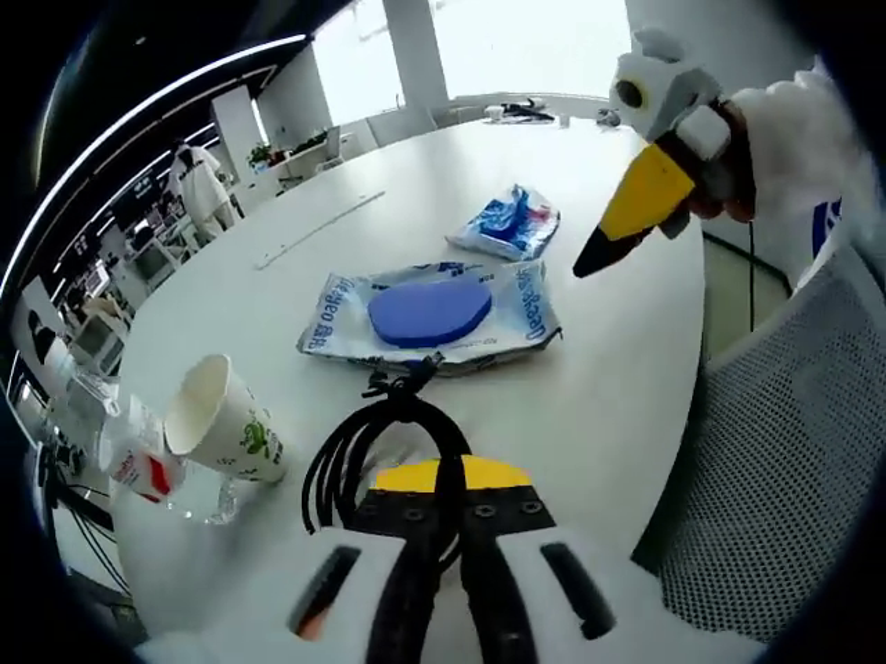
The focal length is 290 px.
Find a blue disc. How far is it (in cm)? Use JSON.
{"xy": [429, 313], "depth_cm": 24.0}
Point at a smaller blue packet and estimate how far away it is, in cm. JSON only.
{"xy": [510, 224], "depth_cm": 31.4}
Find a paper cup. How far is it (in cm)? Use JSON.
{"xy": [222, 418], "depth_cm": 11.6}
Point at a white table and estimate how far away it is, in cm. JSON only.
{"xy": [609, 401], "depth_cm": 17.1}
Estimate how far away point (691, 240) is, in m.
0.283
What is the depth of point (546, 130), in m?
0.909
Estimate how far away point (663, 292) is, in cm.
22.9
